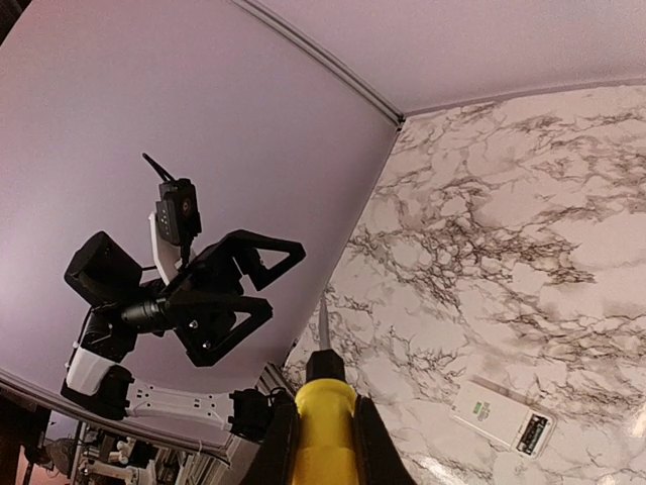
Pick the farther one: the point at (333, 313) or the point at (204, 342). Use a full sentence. As for the point at (333, 313) and the point at (204, 342), the farther away is the point at (333, 313).
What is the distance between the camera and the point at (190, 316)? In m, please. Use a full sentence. The camera sees the point at (190, 316) at a depth of 0.252 m.
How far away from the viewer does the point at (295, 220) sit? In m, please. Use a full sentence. From the lens, the point at (295, 220) is about 0.818 m away.
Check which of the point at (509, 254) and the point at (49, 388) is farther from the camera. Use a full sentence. Checking the point at (509, 254) against the point at (49, 388), the farther from the camera turns out to be the point at (49, 388).
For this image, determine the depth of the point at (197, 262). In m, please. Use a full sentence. The estimated depth of the point at (197, 262) from the camera is 0.307 m.
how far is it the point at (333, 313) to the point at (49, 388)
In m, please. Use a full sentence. The point at (49, 388) lies at a distance from the point at (333, 313) of about 0.683 m.
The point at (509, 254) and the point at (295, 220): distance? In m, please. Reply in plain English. Straight-line distance, the point at (509, 254) to the point at (295, 220): 0.498 m.
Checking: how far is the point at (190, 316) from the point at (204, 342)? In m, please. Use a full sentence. A string stretched from the point at (190, 316) to the point at (204, 342) would measure 0.026 m.
